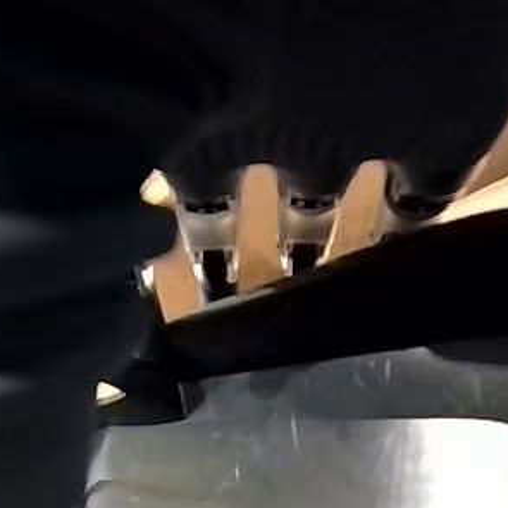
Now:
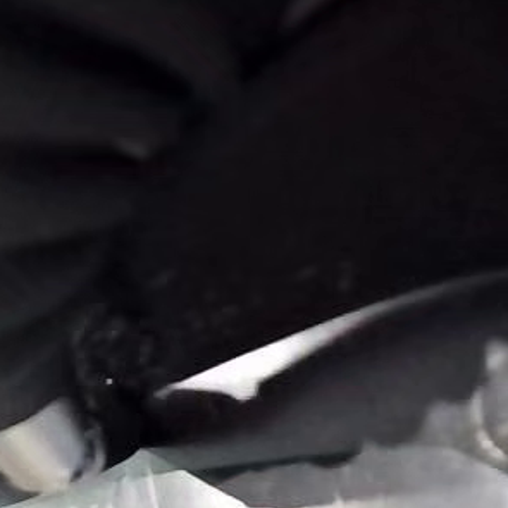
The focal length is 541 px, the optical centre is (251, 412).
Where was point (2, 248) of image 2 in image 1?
moved
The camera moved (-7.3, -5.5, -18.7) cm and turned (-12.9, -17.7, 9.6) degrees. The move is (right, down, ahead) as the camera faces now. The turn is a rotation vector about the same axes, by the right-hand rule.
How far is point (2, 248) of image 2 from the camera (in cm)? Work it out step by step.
Match in image 1: it moved, so can't triangulate
Depth by eye ≈ 7.6 cm
